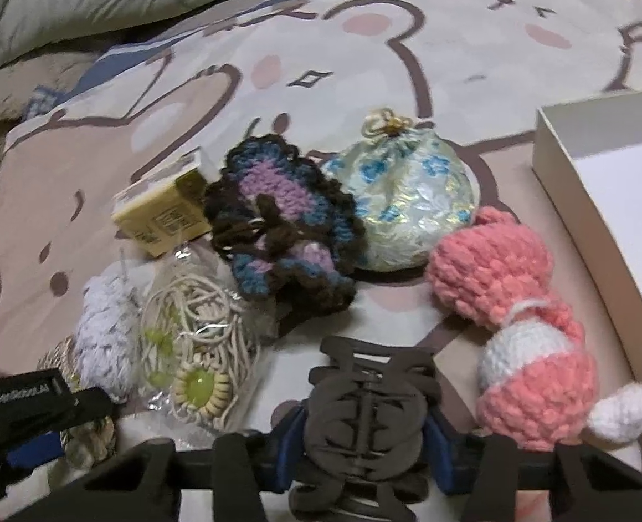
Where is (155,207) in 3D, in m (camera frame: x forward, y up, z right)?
(0.248, 0.036, -0.106)

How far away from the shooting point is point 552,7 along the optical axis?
316mm

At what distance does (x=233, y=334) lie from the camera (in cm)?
19.4

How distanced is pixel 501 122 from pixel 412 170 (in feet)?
0.339

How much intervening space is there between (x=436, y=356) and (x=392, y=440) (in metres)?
0.085

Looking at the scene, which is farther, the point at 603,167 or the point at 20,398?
the point at 603,167

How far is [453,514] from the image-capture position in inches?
5.72

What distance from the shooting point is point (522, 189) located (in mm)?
226

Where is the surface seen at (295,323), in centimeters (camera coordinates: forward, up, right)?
(22.1, -3.3, -1.4)

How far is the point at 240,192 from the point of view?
192 mm

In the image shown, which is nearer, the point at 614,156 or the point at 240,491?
the point at 240,491

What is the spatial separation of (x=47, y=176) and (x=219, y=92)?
0.736 feet

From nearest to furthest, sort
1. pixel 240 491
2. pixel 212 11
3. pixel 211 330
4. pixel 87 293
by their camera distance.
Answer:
pixel 240 491 < pixel 211 330 < pixel 87 293 < pixel 212 11

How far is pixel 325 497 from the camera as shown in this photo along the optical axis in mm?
108

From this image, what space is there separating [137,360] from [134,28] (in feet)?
1.953

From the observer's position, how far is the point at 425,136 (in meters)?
0.222

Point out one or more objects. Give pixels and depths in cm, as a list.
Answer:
- pink-and-white crocheted doll [519,333]: 14.9 cm
- open white cardboard box [603,273]: 16.6 cm
- pale brocade drawstring pouch [404,206]: 20.2 cm

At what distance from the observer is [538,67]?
27.8cm
